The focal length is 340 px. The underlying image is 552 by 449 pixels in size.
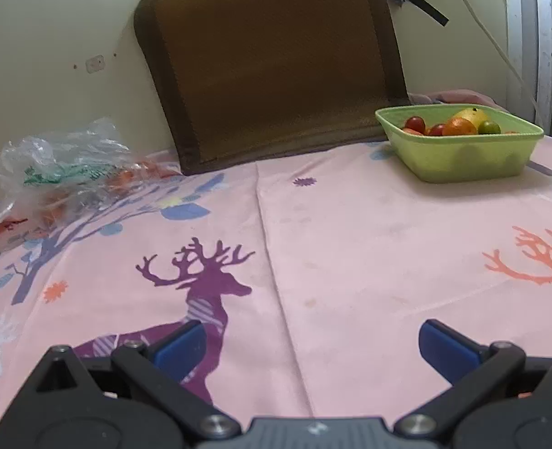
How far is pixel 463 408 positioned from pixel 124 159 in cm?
53.6

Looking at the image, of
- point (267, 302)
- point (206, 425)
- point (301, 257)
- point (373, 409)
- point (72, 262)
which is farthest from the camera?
point (72, 262)

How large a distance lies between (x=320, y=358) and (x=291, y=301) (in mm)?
48

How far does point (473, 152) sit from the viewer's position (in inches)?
11.09

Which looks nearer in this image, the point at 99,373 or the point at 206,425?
the point at 206,425

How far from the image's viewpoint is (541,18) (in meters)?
0.398

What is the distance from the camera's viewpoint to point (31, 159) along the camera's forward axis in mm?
383

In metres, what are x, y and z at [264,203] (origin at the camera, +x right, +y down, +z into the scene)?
(-0.012, -0.021, 0.340)

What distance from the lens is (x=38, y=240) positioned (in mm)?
396

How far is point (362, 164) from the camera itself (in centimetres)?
38.8

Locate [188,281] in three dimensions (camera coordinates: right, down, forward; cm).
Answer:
(-6.8, 4.3, 25.3)

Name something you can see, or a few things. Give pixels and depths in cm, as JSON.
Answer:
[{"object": "crumpled plastic bag", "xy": [58, 163], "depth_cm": 41.6}, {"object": "fruits", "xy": [457, 126], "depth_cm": 28.6}, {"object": "brown mat", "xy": [273, 54], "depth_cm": 47.0}, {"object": "green tub", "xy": [468, 159], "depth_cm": 28.8}]

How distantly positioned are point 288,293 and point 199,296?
2.57 inches

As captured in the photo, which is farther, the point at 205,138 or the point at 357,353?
the point at 205,138

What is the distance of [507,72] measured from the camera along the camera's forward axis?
1.683 ft

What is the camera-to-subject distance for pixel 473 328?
0.165 metres

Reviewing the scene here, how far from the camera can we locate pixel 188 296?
237 millimetres

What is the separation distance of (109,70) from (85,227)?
0.265 metres
